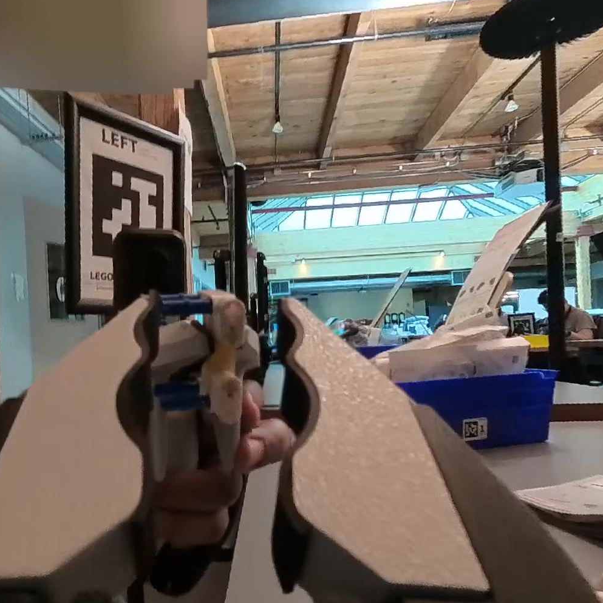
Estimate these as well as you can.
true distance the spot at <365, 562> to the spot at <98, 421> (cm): 4.9
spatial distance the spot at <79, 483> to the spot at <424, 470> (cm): 5.5
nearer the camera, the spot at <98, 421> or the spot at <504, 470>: spot at <98, 421>
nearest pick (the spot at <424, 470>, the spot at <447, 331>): spot at <424, 470>
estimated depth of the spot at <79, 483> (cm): 6.8
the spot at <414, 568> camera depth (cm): 6.5
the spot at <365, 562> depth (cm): 6.4
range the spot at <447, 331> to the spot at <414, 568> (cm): 73.7
